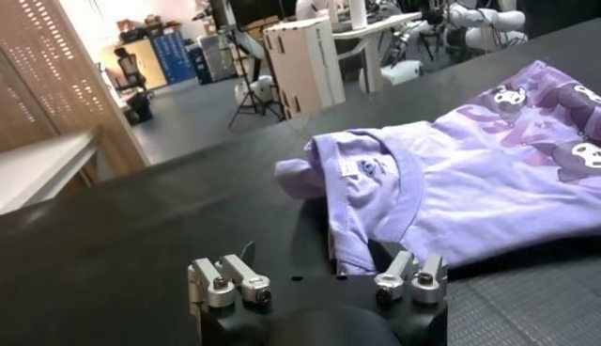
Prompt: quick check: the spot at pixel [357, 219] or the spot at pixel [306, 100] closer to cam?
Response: the spot at pixel [357, 219]

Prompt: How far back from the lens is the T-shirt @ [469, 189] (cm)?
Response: 22.5 cm

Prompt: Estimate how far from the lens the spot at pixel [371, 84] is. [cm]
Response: 150.4 cm

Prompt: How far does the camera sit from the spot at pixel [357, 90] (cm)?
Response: 322.0 cm

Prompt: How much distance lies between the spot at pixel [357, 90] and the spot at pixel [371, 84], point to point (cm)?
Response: 178.5 cm

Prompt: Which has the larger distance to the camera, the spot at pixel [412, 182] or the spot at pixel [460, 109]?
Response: the spot at pixel [460, 109]

